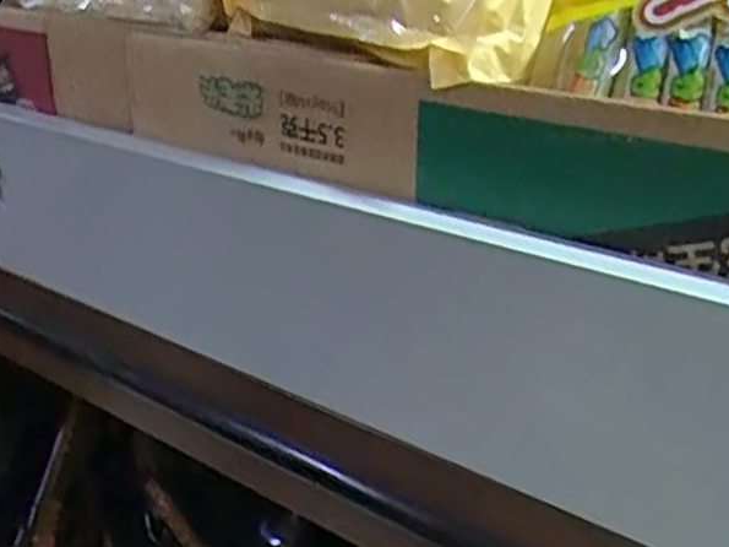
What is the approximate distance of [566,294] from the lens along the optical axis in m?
0.421

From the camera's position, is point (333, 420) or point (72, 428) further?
point (72, 428)

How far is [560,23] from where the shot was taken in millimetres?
486

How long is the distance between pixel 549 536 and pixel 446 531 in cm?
7.2

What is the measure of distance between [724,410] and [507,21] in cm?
23.1

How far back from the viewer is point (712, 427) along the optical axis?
16.87 inches

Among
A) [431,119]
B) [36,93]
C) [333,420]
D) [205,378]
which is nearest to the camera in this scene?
[431,119]

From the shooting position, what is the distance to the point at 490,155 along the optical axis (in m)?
0.451

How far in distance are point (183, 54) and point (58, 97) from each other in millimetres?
166

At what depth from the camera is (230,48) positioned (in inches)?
21.53

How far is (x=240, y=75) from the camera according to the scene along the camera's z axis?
0.539 metres

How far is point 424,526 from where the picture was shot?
52.1 centimetres

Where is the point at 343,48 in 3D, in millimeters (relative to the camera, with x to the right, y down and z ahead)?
(-13, -135, 495)

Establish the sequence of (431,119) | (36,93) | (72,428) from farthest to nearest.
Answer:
(72,428), (36,93), (431,119)

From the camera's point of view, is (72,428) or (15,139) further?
(72,428)

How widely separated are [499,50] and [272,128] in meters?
0.161

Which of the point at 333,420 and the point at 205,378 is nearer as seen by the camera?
the point at 333,420

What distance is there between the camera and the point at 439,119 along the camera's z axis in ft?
1.517

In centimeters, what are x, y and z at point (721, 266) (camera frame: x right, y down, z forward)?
(17.0, -0.3, 39.2)

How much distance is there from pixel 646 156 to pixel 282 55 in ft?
0.772

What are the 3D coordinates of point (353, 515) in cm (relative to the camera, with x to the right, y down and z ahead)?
(-0.7, 16.4, 55.9)

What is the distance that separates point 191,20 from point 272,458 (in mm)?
312

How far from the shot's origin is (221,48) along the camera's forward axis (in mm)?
551
